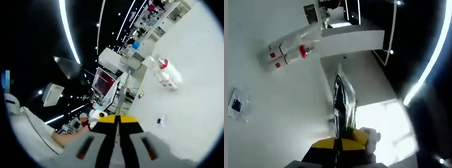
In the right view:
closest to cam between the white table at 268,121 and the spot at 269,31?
the white table at 268,121
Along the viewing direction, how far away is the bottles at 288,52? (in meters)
approximately 0.233 m
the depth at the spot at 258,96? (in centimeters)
approximately 19.7 cm
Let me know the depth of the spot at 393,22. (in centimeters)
approximately 199.3 cm
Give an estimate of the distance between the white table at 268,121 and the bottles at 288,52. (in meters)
approximately 0.196 m
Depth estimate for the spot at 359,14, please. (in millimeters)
approximately 3977 mm
